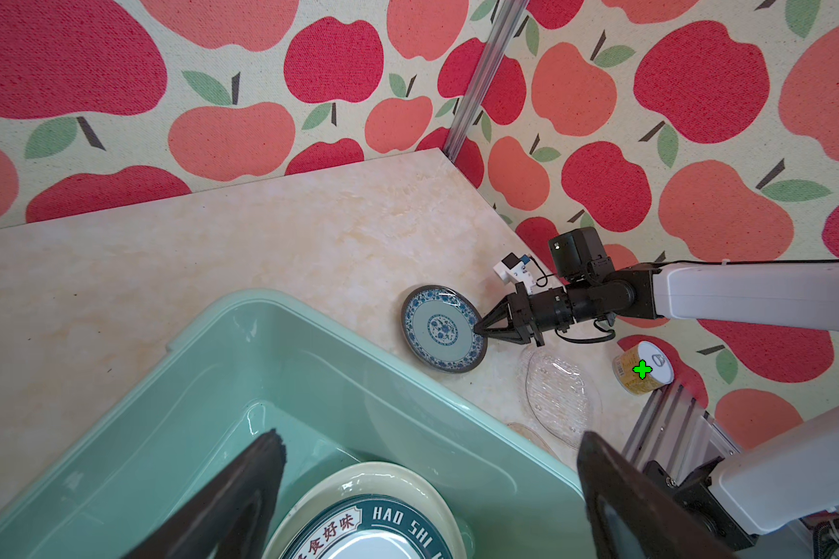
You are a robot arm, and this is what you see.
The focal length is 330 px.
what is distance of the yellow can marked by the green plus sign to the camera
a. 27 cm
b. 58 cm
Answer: b. 58 cm
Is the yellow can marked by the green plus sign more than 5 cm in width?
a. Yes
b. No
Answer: a. Yes
